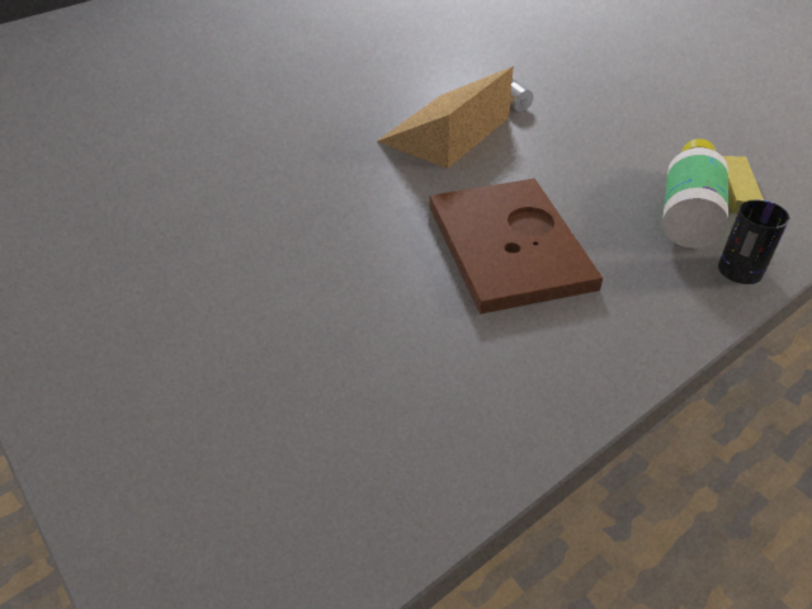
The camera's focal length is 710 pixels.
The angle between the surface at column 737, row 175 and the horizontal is 0°.
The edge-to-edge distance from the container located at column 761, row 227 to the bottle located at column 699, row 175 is 0.7 centimeters.
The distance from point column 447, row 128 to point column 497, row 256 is 15.9 centimeters.
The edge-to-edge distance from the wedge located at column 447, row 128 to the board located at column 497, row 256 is 5.7 centimeters.
